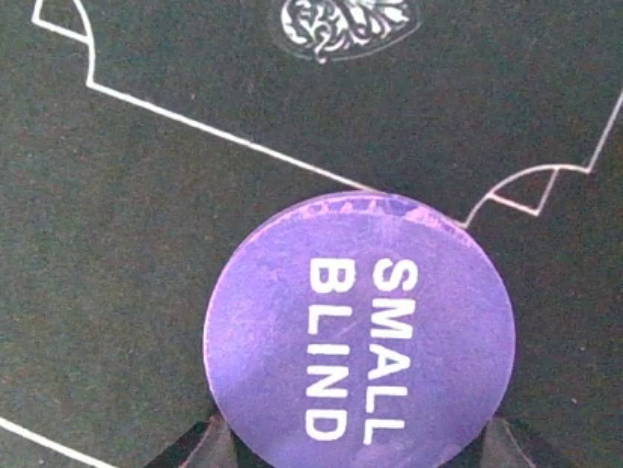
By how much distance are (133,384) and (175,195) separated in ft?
0.103

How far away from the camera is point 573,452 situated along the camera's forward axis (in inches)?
3.74

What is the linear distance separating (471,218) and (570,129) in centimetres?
1.9

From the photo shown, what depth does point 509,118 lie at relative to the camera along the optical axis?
8.5 centimetres

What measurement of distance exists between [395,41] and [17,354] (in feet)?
0.248

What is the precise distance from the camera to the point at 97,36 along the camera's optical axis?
85 millimetres

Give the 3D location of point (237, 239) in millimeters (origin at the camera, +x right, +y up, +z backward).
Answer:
(-11, -1, -90)

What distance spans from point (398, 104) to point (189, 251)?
38 millimetres

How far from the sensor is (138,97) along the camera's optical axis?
8.7cm

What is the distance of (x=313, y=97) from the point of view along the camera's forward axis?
0.281 feet

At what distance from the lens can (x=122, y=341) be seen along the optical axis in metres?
0.094

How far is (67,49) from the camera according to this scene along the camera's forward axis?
0.086 m

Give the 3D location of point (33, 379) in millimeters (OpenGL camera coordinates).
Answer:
(-44, -23, -96)

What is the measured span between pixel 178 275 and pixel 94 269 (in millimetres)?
13

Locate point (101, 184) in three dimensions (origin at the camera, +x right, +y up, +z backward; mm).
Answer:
(-31, 7, -89)

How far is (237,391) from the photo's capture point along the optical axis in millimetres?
90

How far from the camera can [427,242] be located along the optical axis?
0.279 ft

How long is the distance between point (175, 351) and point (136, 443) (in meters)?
0.018
